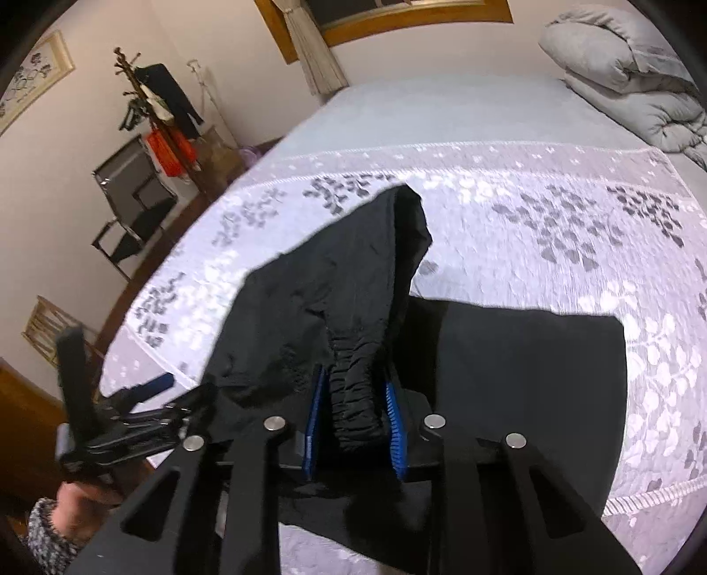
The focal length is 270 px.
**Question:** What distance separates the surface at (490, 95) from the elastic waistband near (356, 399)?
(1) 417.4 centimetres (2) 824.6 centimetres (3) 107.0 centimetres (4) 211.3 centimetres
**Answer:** (3) 107.0 centimetres

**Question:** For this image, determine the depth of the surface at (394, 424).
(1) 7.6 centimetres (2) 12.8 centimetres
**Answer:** (1) 7.6 centimetres

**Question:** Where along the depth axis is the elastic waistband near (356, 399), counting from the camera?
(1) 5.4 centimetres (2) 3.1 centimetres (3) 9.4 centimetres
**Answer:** (3) 9.4 centimetres

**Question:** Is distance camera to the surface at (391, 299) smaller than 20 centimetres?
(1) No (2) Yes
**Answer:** (2) Yes

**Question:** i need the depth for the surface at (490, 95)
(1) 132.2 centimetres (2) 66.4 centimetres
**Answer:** (2) 66.4 centimetres

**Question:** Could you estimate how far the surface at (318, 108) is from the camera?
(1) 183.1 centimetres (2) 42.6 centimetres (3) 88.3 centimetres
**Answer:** (1) 183.1 centimetres

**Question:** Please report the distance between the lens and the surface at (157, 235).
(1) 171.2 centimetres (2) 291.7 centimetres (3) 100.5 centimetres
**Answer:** (1) 171.2 centimetres

